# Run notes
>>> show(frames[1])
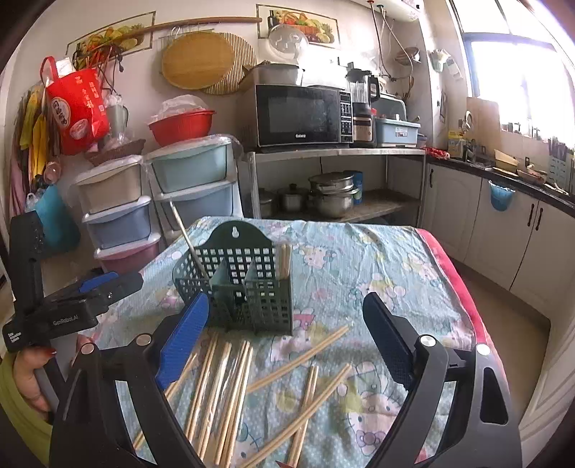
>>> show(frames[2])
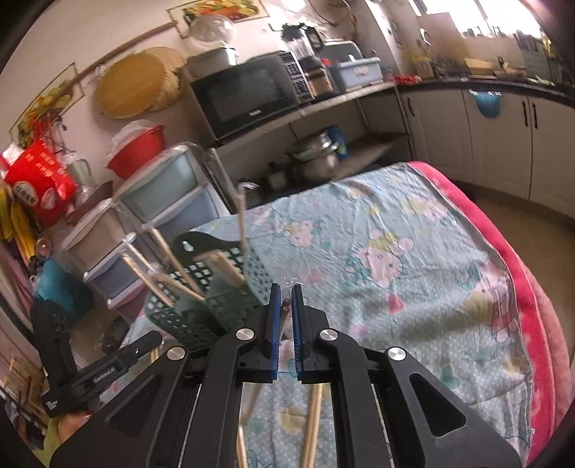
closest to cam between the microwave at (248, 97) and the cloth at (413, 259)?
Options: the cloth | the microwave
the cloth
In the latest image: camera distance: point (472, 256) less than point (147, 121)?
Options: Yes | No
Yes
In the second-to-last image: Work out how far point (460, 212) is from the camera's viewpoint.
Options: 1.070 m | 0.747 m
1.070 m
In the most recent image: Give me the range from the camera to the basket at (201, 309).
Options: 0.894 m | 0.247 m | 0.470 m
0.247 m
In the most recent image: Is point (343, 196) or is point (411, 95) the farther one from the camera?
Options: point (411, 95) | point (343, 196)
point (411, 95)
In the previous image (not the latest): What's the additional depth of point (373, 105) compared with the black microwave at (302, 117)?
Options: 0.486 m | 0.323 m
0.323 m
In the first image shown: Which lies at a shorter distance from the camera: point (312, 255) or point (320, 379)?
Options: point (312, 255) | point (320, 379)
point (320, 379)
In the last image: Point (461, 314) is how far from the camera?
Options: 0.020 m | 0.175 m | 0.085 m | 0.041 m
0.175 m
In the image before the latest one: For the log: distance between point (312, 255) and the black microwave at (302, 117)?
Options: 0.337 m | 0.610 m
0.610 m
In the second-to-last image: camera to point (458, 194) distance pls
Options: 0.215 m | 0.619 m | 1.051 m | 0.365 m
1.051 m
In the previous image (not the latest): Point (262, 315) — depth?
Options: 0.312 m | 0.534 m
0.312 m
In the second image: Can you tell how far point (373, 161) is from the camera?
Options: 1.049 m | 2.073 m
1.049 m
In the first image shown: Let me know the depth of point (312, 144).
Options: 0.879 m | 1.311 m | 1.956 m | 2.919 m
0.879 m
